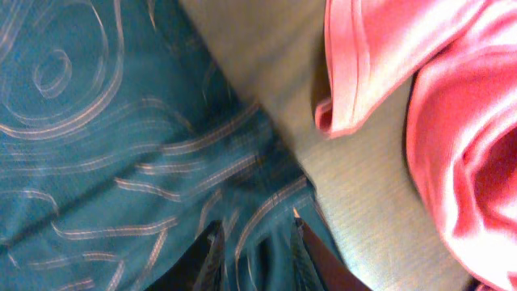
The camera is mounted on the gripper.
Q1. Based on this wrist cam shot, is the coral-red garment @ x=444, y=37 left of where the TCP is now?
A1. No.

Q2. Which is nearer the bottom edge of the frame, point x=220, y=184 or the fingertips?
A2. The fingertips.

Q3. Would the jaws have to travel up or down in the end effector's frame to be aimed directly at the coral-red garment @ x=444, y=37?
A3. up

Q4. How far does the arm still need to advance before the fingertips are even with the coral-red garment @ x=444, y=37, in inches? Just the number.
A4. 2.9

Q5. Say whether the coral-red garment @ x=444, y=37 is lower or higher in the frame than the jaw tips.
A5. Higher.

